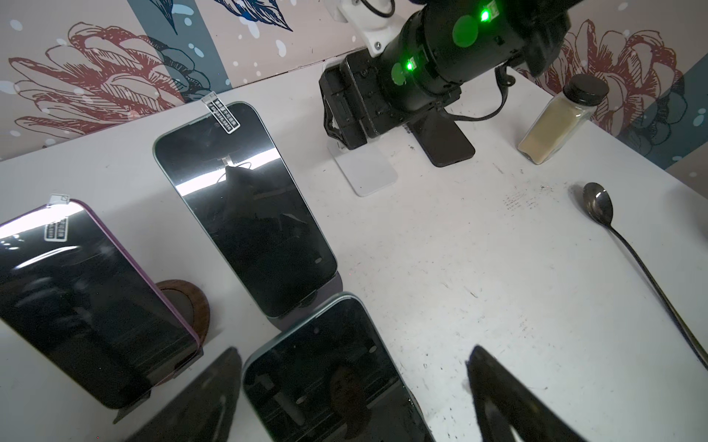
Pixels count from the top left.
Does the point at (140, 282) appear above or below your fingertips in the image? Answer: Above.
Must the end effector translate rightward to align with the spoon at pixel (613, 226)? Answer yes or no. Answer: Yes.
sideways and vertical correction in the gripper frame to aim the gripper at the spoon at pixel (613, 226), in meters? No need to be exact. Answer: Right: 0.34 meters, down: 0.07 meters.
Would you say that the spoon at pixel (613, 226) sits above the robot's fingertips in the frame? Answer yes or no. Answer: Yes.
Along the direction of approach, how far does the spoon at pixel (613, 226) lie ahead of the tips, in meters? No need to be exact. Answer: 0.22 meters.
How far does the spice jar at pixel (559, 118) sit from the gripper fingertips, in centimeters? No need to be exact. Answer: 39 centimeters.
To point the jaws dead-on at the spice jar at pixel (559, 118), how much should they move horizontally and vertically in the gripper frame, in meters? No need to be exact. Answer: Right: 0.27 meters, up: 0.05 meters.
